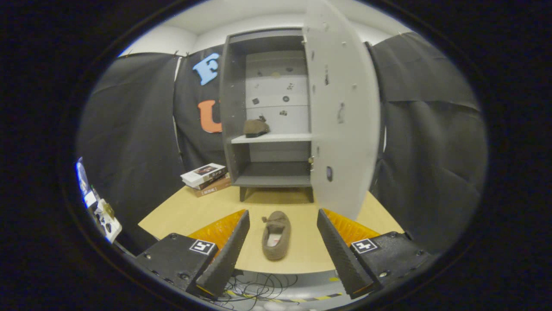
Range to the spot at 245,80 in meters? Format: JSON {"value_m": 0.634}
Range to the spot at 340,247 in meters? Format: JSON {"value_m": 0.067}
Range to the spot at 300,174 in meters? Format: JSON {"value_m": 0.661}
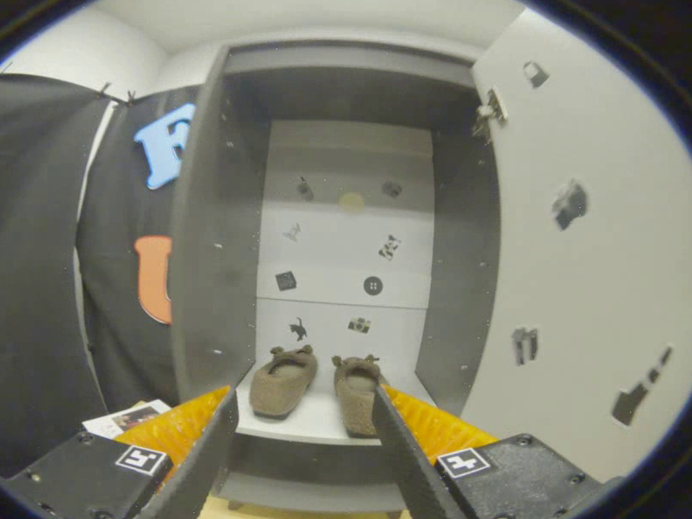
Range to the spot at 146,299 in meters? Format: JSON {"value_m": 0.650}
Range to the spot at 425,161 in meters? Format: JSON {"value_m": 0.569}
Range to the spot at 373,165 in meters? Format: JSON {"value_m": 0.561}
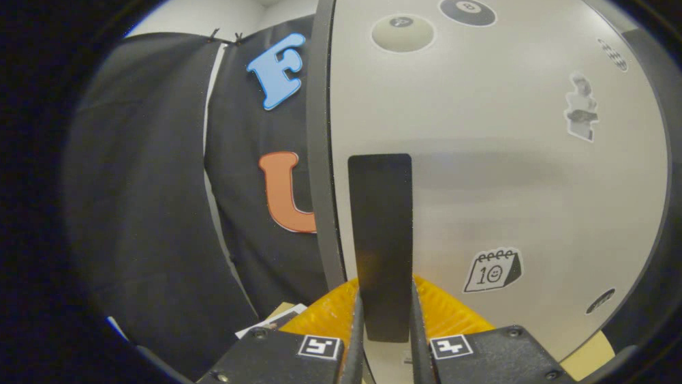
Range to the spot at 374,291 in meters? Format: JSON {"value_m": 0.113}
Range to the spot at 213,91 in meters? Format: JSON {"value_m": 0.808}
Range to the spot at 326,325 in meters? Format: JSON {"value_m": 0.085}
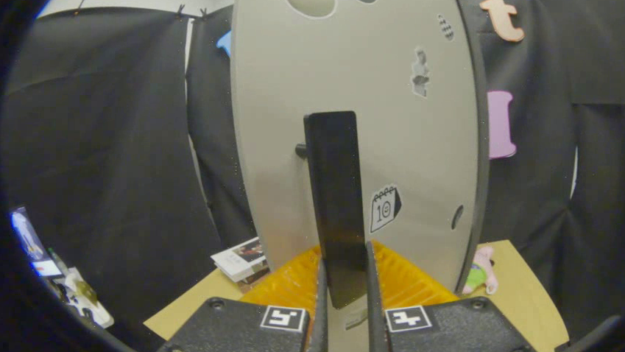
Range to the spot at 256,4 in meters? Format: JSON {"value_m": 0.102}
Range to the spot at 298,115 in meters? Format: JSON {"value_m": 0.133}
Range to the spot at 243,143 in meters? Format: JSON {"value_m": 0.117}
